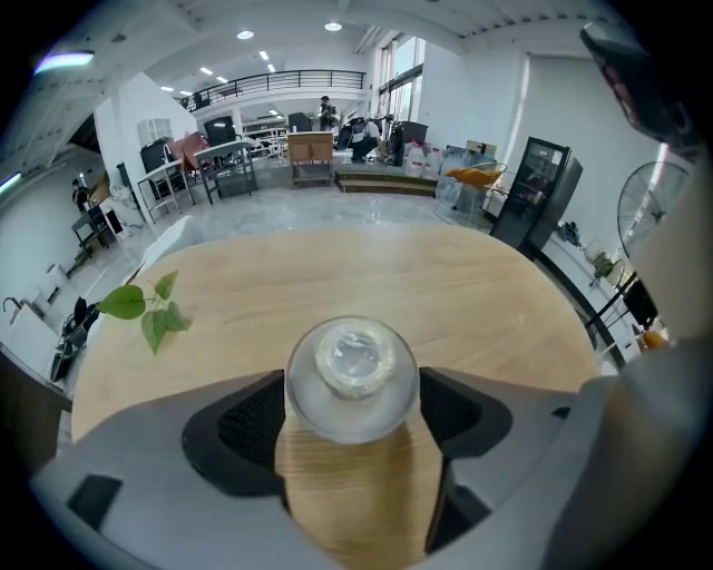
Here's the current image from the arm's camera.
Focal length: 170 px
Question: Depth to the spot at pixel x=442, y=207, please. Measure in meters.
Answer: about 2.06 meters

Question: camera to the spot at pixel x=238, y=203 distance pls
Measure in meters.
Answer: about 1.90 meters

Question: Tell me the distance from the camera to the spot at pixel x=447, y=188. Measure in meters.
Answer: about 2.08 meters

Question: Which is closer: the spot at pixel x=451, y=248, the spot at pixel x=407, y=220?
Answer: the spot at pixel x=451, y=248

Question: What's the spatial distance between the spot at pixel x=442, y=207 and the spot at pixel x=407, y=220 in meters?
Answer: about 0.94 meters

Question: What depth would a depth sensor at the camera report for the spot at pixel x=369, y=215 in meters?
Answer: about 1.62 meters

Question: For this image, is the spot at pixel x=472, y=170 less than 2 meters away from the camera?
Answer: yes

